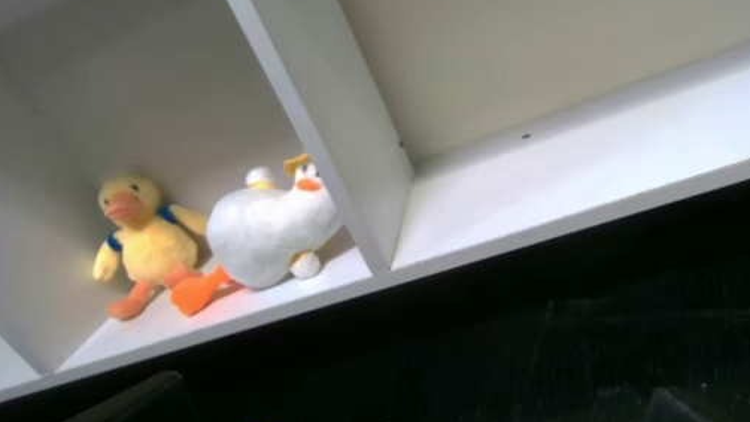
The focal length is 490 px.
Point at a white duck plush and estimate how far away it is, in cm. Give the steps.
Pixel: (272, 224)
Edge pixels: (234, 192), (264, 286)
Apparent span = sqrt((264 - 234)^2 + (286 - 192)^2) = 99 px
Actual span: about 7.5 cm
Distance from the camera = focal length * actual span / apparent span = 490 * 7.5 / 99 = 37.1 cm
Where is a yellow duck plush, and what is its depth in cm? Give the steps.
Pixel: (149, 243)
Edge pixels: (145, 306), (154, 184)
Apparent span = sqrt((154 - 145)^2 + (306 - 184)^2) = 122 px
Actual span: about 11.7 cm
Distance from the camera = focal length * actual span / apparent span = 490 * 11.7 / 122 = 47.0 cm
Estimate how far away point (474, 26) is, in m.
0.43
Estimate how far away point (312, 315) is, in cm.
50.5
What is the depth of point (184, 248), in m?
0.47
